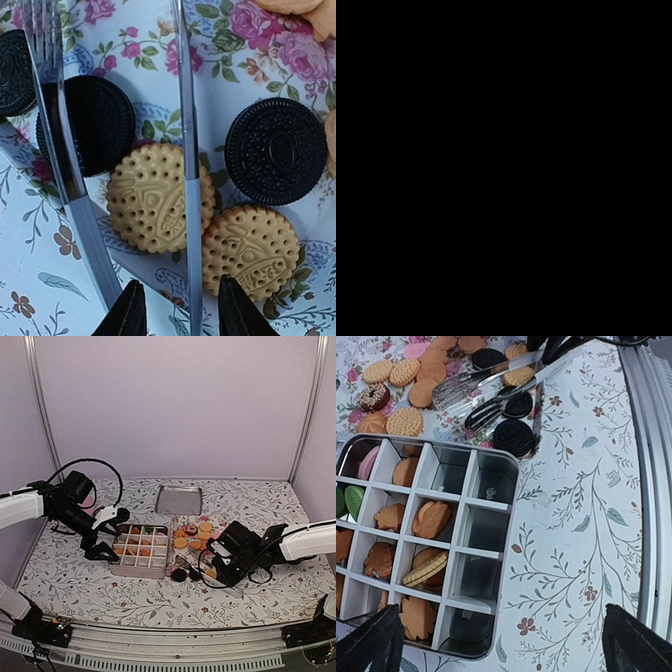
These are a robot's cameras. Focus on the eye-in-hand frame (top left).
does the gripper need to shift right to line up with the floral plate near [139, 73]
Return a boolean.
False
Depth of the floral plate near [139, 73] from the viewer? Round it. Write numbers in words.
Twelve centimetres.
